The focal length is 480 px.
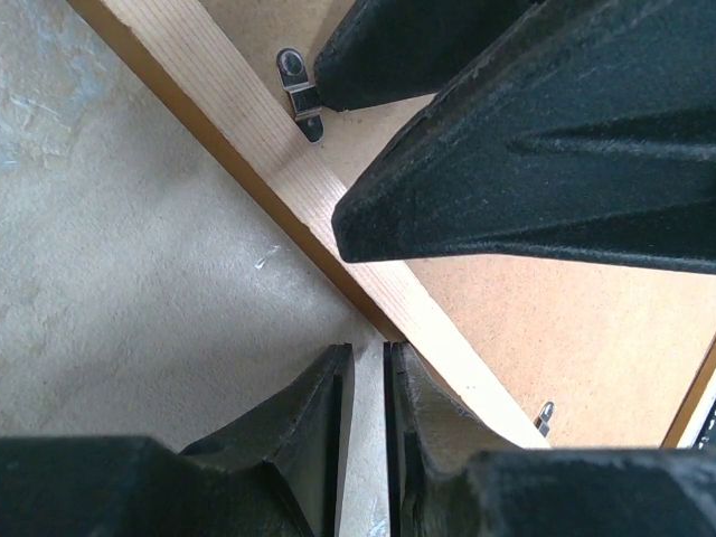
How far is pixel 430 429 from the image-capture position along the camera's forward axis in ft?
0.26

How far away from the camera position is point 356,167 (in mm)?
139

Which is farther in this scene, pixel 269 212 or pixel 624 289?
pixel 624 289

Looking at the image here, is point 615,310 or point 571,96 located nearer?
point 571,96

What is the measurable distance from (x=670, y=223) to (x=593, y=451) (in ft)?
0.21

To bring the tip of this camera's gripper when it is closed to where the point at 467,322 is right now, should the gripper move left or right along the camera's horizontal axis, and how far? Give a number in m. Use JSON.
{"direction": "right", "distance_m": 0.035}

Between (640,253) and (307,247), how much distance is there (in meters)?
0.08

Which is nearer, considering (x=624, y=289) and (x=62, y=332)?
(x=62, y=332)

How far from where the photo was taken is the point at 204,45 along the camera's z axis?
0.10 metres

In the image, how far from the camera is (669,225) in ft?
0.26

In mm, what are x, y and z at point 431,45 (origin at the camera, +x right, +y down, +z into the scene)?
(18, -53, 114)

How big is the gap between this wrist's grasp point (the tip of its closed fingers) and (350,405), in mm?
16

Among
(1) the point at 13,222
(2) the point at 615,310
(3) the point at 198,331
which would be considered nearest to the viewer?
(1) the point at 13,222

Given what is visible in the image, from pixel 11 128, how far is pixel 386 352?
10.4cm

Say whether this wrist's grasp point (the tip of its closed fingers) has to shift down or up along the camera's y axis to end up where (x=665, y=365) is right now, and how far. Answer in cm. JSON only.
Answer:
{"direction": "down", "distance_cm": 2.9}

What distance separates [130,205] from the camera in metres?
0.11

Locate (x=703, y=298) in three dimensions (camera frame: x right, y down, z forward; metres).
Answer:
(0.211, 0.018, 0.276)

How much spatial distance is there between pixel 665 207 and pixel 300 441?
73 millimetres

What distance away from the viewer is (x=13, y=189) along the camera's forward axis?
10.3 cm

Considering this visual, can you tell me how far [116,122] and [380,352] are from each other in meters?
0.10

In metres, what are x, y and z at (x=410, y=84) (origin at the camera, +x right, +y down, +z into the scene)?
(0.013, -0.047, 0.121)

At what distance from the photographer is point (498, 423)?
0.565 feet

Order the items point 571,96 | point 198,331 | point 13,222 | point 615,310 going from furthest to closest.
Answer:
1. point 615,310
2. point 198,331
3. point 13,222
4. point 571,96

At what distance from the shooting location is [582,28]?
0.05 metres

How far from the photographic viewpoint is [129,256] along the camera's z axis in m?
0.12

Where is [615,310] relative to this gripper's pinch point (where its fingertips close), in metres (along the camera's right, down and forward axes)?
(0.121, -0.006, 0.074)

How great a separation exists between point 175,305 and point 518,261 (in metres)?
0.12
